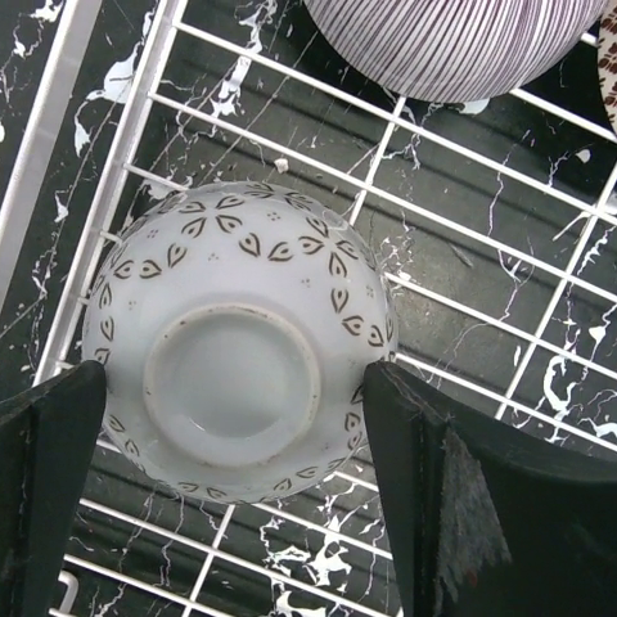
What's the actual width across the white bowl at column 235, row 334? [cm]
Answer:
9.4 cm
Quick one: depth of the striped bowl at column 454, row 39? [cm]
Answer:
15.4 cm
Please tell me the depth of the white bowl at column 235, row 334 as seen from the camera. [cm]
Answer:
13.1 cm
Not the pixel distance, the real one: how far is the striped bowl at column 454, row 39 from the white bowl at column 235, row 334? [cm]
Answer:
11.4 cm
